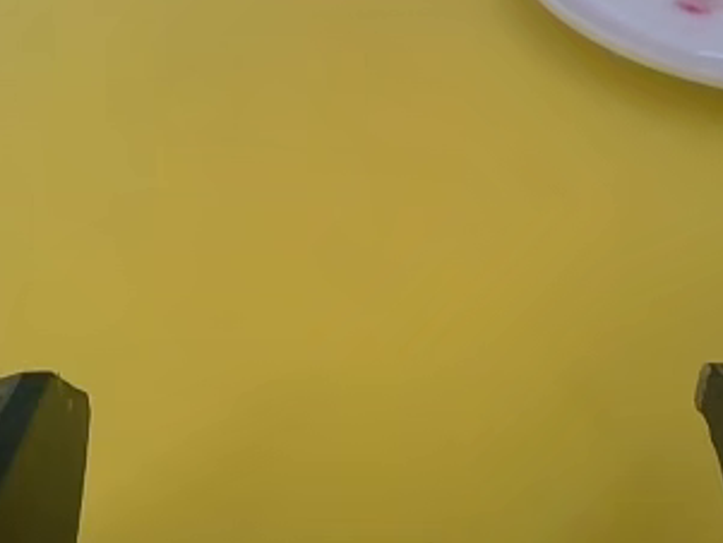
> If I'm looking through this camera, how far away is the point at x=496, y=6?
approximately 8.4 inches
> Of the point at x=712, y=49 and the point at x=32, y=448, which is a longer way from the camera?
the point at x=712, y=49
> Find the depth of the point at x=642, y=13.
approximately 7.5 inches
